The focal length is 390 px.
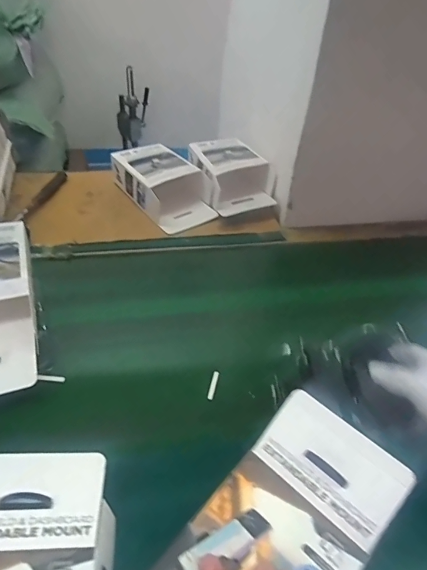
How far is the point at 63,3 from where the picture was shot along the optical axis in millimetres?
2086

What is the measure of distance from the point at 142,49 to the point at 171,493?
241.0 cm

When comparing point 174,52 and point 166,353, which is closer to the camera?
point 166,353

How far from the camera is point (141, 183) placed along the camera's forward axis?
0.823 m

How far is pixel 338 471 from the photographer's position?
0.374 meters

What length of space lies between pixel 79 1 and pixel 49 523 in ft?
8.217

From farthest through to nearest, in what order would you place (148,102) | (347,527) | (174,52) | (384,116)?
(148,102) > (174,52) > (384,116) > (347,527)

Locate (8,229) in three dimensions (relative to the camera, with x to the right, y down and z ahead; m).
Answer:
(-0.301, -0.082, 0.575)

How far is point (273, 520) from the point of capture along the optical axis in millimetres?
361

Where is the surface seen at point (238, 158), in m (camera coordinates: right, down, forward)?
(0.058, -0.294, 0.907)

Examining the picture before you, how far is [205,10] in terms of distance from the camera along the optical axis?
1969 mm

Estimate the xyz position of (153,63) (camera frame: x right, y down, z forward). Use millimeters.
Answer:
(-348, -1286, 2277)

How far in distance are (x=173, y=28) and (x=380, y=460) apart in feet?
7.709

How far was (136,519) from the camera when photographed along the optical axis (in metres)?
0.429

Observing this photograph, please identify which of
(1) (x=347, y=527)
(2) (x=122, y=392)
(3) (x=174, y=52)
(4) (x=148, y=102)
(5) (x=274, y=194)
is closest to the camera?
(1) (x=347, y=527)

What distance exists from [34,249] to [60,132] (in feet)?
6.986

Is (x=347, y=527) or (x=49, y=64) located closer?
(x=347, y=527)

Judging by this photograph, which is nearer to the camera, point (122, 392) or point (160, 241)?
point (122, 392)

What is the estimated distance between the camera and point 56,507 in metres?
0.353

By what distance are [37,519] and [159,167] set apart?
0.705 meters

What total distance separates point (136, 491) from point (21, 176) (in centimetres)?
79.7

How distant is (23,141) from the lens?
1622mm

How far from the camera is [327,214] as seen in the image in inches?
61.80
